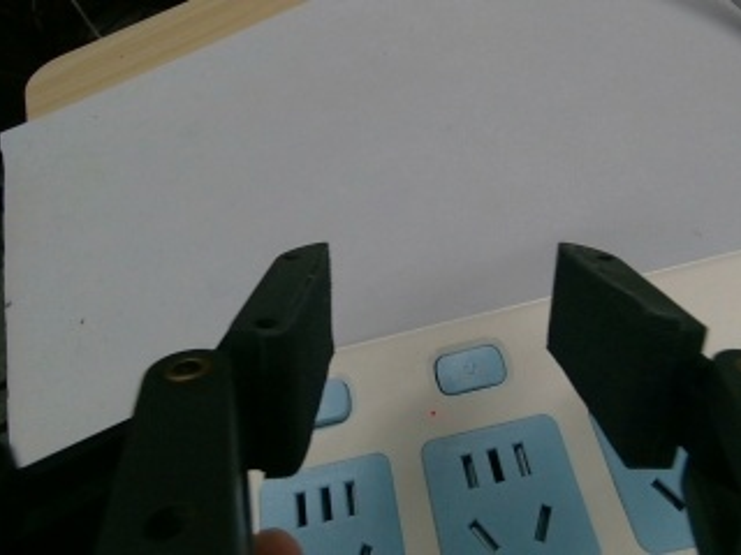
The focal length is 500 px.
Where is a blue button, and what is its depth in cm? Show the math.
Pixel: (471, 371)
Edge pixels: (436, 378), (504, 361)
Span in pixels = √((504 - 436)² + (378 - 361)²) = 70 px
Physical span ≈ 1.8 cm
Depth = focal length × physical span / span in pixels = 500 × 1.8 / 70 = 12.9 cm
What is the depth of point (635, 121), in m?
0.20
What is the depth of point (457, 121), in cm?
21.9
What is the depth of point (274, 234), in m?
0.20
